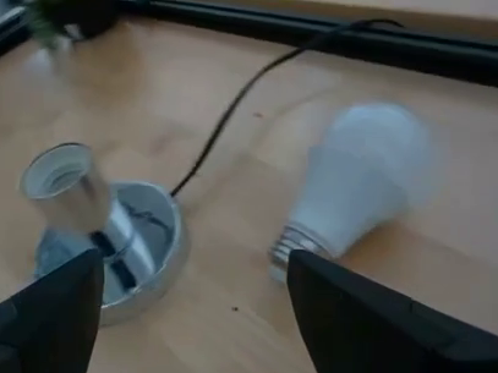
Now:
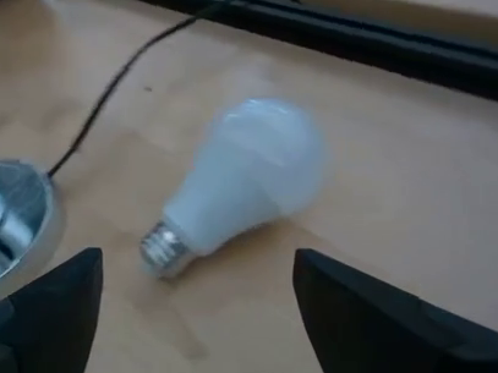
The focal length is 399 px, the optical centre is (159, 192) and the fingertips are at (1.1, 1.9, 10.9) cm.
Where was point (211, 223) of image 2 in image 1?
[341, 223]
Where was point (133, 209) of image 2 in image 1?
[255, 225]
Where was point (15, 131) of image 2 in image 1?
[125, 156]
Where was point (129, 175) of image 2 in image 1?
[249, 194]
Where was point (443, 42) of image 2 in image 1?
out of view
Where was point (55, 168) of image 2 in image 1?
[178, 188]
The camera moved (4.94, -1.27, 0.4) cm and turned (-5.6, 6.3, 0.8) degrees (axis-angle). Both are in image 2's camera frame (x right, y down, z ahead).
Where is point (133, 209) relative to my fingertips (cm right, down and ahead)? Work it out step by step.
Same point in image 1: (255, 225)
Lens distortion: small
Without the rotation = (255, 225) rotated by (5.6, -6.3, -0.8) degrees = (210, 185)
Shift in x = 210 - 133 = 77 px
Pixels from centre = 210 - 159 = 51 px
Depth = (focal length * move right - pixels from centre * move ahead) / shift = (399 * 4.94 - 51 * 0.4) / 77 = (1971.06 - 20.4) / 77 = 1950.66 / 77 = 25.3 cm
Right of the camera = (x - centre x) * depth / focal length = (133 - 159) * 25.3 / 399 = -1.6 cm
Down from the camera = (y - centre y) * depth / focal length = (209 - 192) * 25.3 / 399 = 1.1 cm
From the fingertips = (right, down, depth) - fingertips = (-1.6, 1.1, 25.3) - (1.1, 1.9, 10.9) = (-2.7, -0.8, 14.4) cm
Between the fingers? no
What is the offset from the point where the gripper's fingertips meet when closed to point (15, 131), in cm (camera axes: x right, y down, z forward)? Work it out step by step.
Same point in image 1: (125, 156)
Lens distortion: small
Without the rotation = (125, 156) rotated by (5.6, -6.3, -0.8) degrees = (79, 116)
Shift in x = 79 - 15 = 64 px
Pixels from centre = 79 - 159 = -80 px
Depth = (focal length * move right - pixels from centre * move ahead) / shift = (399 * 4.94 - (-80) * 0.4) / 64 = (1971.06 - (-32)) / 64 = 2003.06 / 64 = 31.3 cm
Right of the camera = (x - centre x) * depth / focal length = (15 - 159) * 31.3 / 399 = -11.3 cm
Down from the camera = (y - centre y) * depth / focal length = (131 - 192) * 31.3 / 399 = -4.8 cm
From the fingertips = (right, down, depth) - fingertips = (-11.3, -4.8, 31.3) - (1.1, 1.9, 10.9) = (-12.4, -6.7, 20.4) cm
Between the fingers? no
